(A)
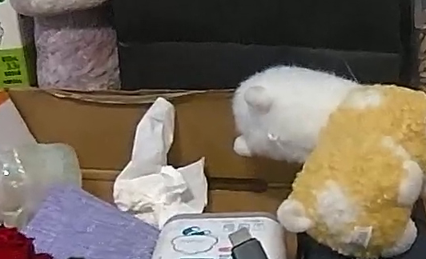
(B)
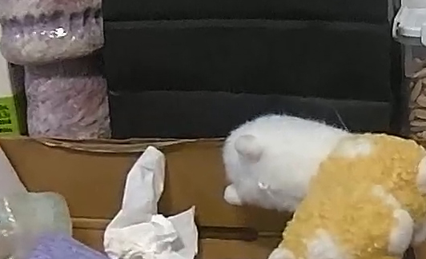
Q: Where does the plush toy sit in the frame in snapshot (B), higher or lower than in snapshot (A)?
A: Lower.
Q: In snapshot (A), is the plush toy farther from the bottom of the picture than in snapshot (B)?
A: Yes.
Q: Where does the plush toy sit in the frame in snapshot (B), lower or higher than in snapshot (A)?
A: Lower.
